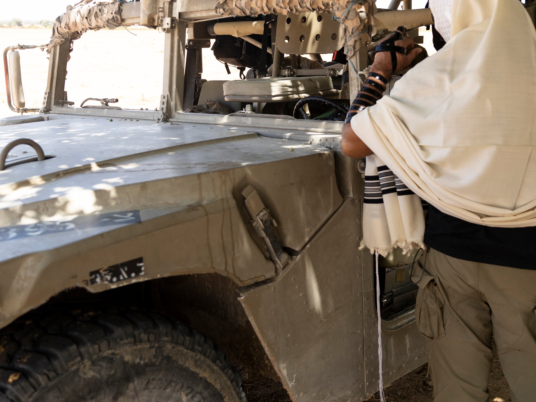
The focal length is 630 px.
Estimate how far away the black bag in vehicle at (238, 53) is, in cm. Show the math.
Endpoints: (211, 47), (259, 61)
Actual span: about 31.0 cm
Span in the image = sqrt((259 - 211)^2 + (61 - 47)^2) = 50 px
Depth = focal length * actual span / span in the image = 630 * 31.0 / 50 = 390.6 cm
